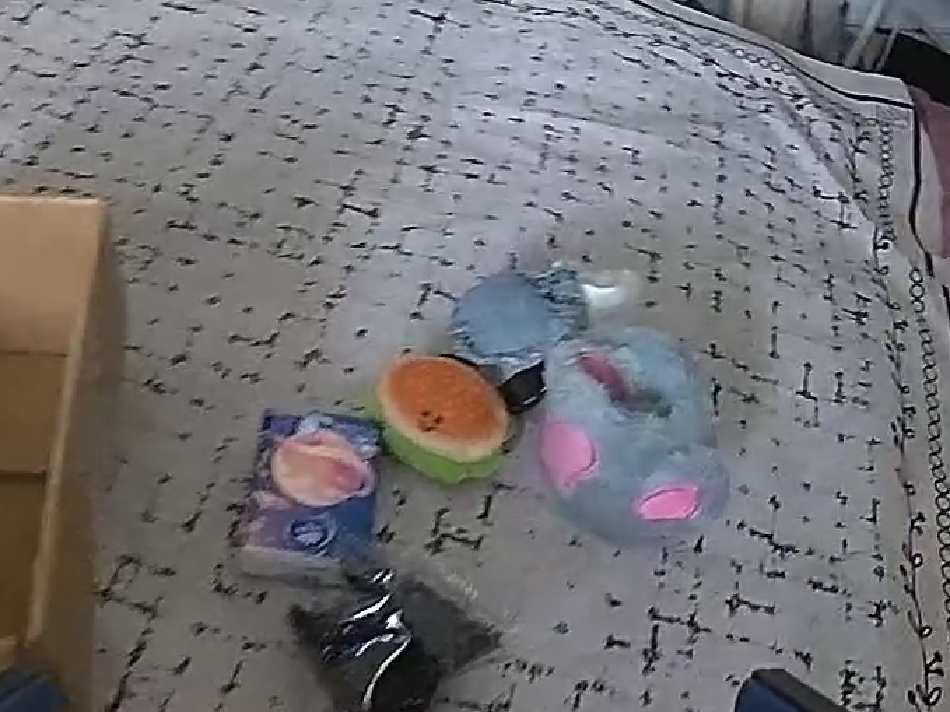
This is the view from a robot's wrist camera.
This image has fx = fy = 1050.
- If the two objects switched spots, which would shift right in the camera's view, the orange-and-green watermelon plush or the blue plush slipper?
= the orange-and-green watermelon plush
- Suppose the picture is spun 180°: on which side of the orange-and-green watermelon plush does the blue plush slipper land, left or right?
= left
